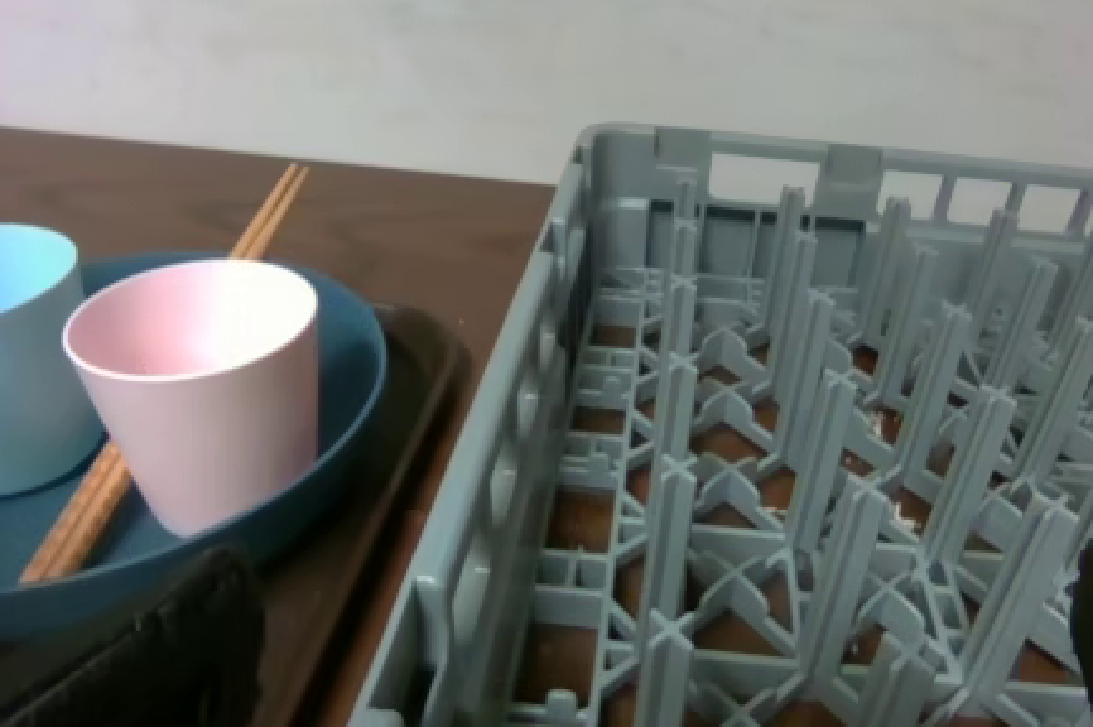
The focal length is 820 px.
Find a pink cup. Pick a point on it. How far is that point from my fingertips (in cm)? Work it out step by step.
Where the fingertips would meet: at (646, 615), depth ≈ 9.5 cm
Pink cup: at (193, 344), depth ≈ 30.6 cm
Forward = object depth - fingertip depth = 30.6 - 9.5 = 21.1 cm
Right of the fingertips ≈ -17.1 cm
Down from the fingertips ≈ -2.3 cm
Total distance = √(forward² + right² + down²) = √(21.1² + (-17.1)² + (-2.3)²) = 27.3 cm
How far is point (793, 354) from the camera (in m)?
0.381
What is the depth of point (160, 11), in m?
0.580
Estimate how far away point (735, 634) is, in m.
0.279
